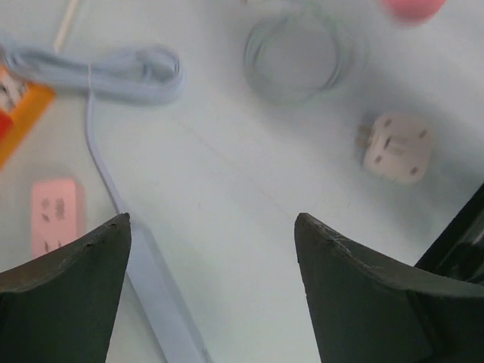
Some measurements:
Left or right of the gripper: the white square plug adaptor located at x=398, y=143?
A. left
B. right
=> B
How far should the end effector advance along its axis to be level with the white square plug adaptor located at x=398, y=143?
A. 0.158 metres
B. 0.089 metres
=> A
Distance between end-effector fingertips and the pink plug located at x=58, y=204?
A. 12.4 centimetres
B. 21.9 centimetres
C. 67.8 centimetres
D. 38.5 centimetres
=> B
